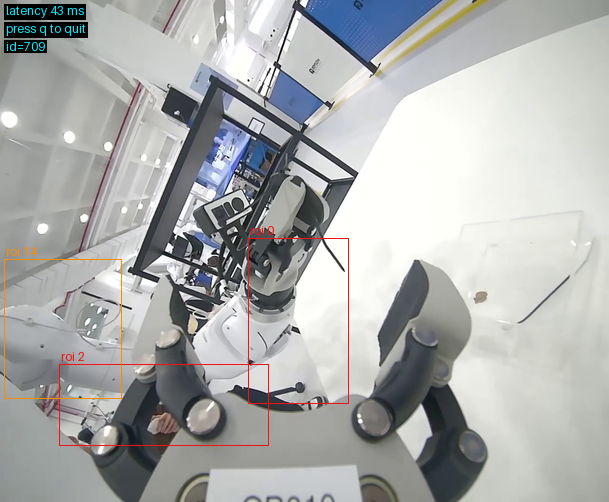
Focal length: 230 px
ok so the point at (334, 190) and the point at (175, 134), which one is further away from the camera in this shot the point at (175, 134)
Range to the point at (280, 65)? around 3.37 meters
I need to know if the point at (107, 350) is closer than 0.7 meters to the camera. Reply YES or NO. YES
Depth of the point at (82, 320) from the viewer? around 4.08 meters
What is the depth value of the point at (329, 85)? around 3.34 meters
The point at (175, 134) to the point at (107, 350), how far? around 4.96 meters
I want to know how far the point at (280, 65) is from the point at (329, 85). around 0.80 meters
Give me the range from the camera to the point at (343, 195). around 1.11 meters
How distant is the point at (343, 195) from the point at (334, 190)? around 0.12 meters
